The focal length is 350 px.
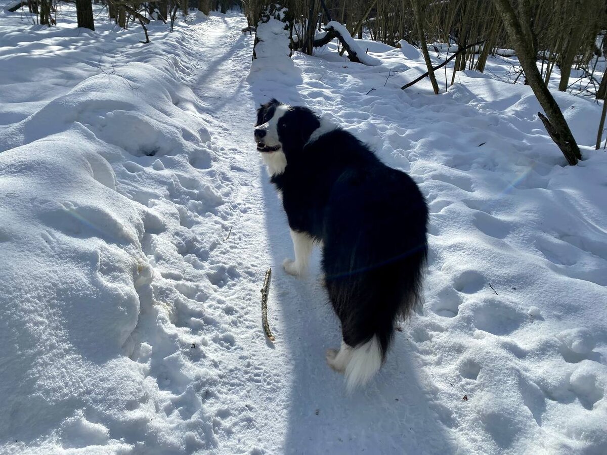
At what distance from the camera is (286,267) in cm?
301

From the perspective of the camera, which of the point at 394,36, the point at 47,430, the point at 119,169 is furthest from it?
the point at 394,36

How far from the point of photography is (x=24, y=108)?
3787 millimetres

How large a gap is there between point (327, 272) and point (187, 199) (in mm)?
1961

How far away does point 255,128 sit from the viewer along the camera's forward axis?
2.87 m

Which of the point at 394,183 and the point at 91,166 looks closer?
the point at 394,183

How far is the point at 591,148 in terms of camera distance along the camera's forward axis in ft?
14.6

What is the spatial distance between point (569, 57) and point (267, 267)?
6.26 meters

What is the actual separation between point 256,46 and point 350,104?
11.4 ft

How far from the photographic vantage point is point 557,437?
5.64 ft

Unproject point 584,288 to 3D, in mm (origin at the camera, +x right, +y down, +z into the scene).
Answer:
(2019, 438, 2547)

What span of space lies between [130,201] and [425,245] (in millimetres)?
2263

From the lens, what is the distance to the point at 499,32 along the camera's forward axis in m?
8.71

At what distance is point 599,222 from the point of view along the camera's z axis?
3.36m

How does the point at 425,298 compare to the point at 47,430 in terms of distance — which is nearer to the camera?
the point at 47,430

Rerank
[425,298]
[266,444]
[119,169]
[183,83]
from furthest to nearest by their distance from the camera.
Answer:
[183,83] > [119,169] > [425,298] > [266,444]

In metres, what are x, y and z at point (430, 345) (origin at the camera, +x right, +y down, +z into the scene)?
(0.83, 0.77, 2.32)

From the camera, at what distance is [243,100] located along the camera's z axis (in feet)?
21.9

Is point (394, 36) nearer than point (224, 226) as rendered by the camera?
No

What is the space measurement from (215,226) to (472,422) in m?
2.49

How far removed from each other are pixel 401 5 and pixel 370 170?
1217 centimetres

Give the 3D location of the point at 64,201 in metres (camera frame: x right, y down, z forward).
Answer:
(-1.54, -0.17, 2.29)

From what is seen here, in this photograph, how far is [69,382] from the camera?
1574 millimetres
